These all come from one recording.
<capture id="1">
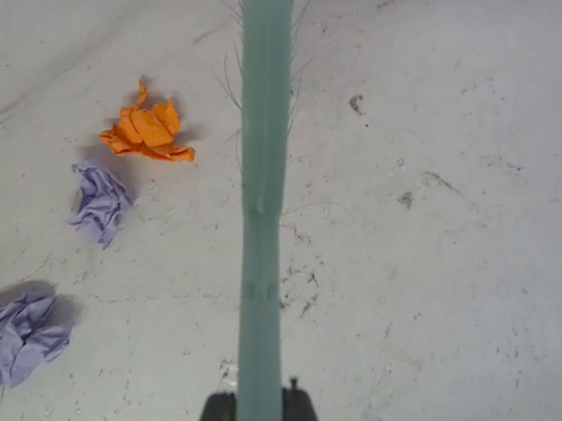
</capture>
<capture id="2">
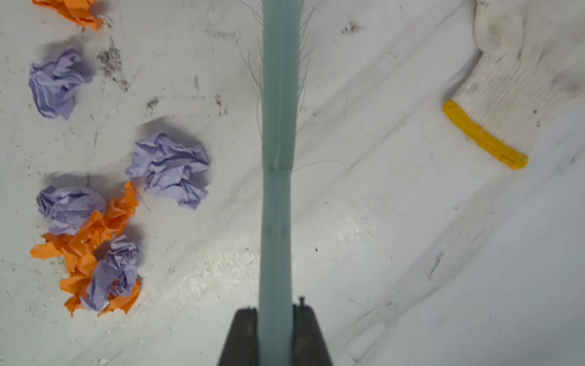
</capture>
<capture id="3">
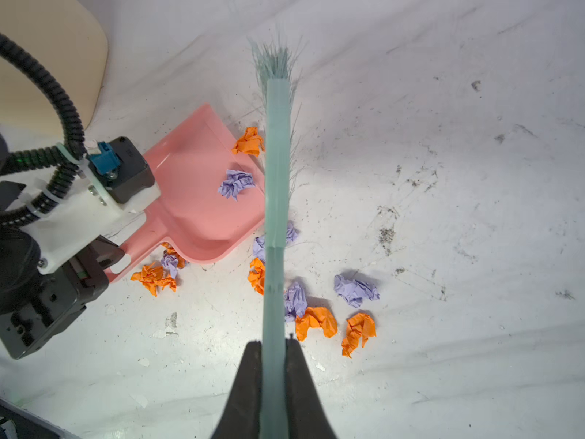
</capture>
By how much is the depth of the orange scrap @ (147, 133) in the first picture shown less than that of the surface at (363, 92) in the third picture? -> 4.2 centimeters
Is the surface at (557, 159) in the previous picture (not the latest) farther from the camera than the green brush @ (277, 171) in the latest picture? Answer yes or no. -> Yes
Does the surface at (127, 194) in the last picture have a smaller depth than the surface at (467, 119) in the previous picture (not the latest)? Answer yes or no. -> Yes
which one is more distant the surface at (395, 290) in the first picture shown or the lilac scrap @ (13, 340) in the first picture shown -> The surface at (395, 290) in the first picture shown
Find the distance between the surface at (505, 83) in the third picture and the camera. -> 26.4 centimeters
